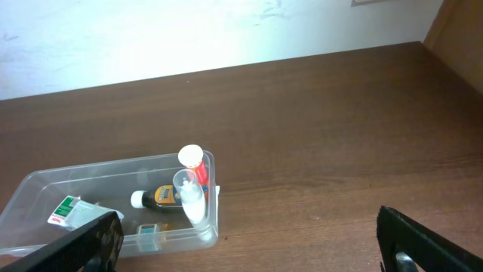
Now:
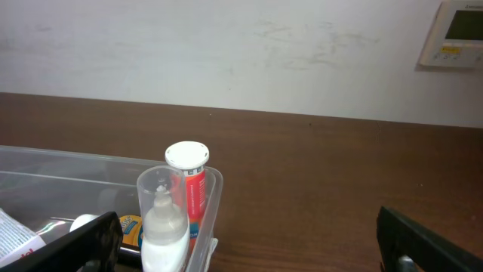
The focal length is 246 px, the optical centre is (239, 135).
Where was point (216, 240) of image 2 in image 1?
[218, 187]
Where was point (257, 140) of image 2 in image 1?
[231, 99]
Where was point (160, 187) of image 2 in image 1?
[185, 181]
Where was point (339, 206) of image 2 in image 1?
[294, 143]
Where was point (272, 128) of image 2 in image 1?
[241, 84]
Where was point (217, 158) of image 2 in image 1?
[204, 124]
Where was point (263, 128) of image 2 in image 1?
[234, 85]
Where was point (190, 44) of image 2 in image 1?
[151, 22]
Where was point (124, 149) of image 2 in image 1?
[131, 133]
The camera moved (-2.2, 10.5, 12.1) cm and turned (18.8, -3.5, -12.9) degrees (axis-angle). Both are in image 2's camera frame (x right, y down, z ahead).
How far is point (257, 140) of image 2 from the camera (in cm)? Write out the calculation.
In image 1: (231, 99)
Lens distortion: small
Without the rotation = (231, 99) rotated by (-18.8, 3.5, 12.9) degrees = (245, 181)
Shift in y = 181 − 140 = 41 px
Pixels from centre = 181 − 135 = 46 px
Depth = (focal length × move down − pixels from centre × move ahead) ÷ shift = (246 × 10.5 − 46 × 12.1) ÷ 41 = (2583 − 556.6) ÷ 41 = 2026.4 ÷ 41 = 49.4 cm
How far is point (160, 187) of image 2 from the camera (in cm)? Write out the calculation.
In image 1: (185, 181)
Lens distortion: small
Without the rotation = (185, 181) rotated by (-18.8, 3.5, 12.9) degrees = (176, 258)
Shift in y = 258 − 187 = 71 px
Pixels from centre = 258 − 135 = 123 px
Depth = (focal length × move down − pixels from centre × move ahead) ÷ shift = (246 × 10.5 − 123 × 12.1) ÷ 71 = (2583 − 1488.3) ÷ 71 = 1094.7 ÷ 71 = 15.4 cm
